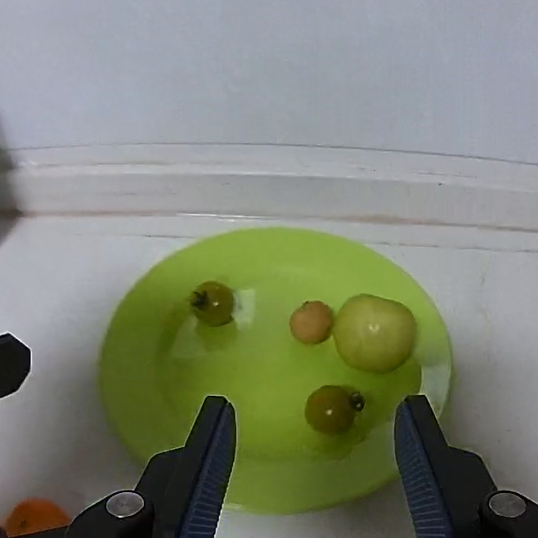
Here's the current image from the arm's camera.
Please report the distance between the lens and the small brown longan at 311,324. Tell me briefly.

31.9cm.

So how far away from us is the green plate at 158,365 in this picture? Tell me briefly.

About 30.5cm.

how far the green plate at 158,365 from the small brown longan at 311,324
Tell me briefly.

About 10.1cm.

